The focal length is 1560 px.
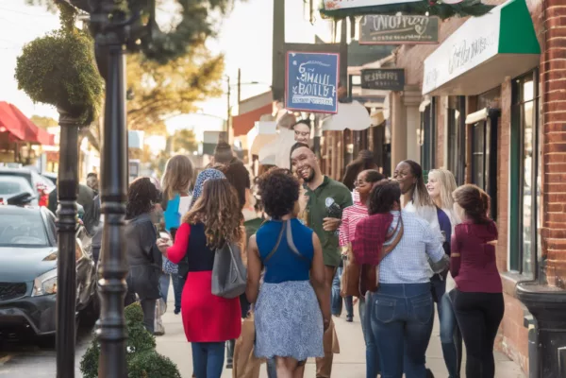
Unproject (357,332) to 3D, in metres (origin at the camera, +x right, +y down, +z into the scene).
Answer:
(0.84, 1.61, 17.53)

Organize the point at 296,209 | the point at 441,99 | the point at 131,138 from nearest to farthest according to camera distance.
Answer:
1. the point at 296,209
2. the point at 441,99
3. the point at 131,138

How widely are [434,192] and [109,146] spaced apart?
492 centimetres

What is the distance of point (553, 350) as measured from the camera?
10.2 metres

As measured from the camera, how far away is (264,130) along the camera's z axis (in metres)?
41.9

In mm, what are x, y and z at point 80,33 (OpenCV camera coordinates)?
(-1559, -1196, 12018)

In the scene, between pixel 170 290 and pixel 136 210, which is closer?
pixel 136 210

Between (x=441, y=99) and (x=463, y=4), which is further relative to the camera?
(x=441, y=99)

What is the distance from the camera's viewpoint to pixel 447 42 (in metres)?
18.2

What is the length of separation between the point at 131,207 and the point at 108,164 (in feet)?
15.9

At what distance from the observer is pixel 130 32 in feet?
28.4

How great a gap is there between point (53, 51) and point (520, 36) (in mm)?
3935

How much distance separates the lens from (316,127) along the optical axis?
27650mm

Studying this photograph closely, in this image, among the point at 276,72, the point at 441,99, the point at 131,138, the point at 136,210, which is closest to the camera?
the point at 136,210

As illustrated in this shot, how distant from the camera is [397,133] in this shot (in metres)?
29.6

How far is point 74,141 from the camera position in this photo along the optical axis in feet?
38.8

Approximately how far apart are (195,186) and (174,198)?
12.0 feet

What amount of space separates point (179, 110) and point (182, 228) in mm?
65727

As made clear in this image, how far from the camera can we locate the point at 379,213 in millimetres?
10503

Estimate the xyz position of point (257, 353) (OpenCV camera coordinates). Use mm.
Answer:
(-166, 1051, 9955)

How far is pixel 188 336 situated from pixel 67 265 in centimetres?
118

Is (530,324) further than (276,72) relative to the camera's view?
No

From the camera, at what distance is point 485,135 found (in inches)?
746
